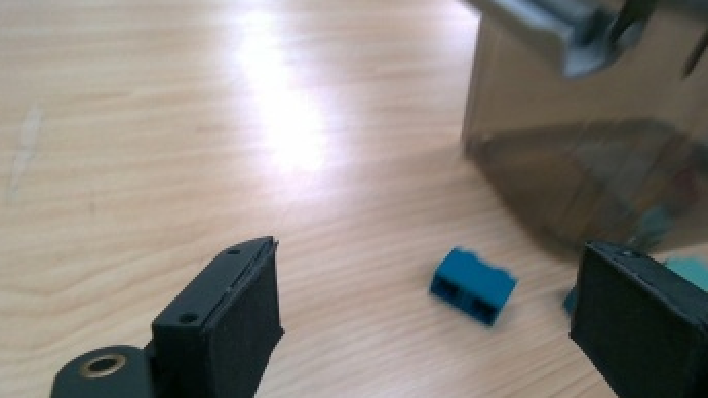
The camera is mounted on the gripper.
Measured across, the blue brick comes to 31 millimeters.
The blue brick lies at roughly 187 millimeters from the camera.
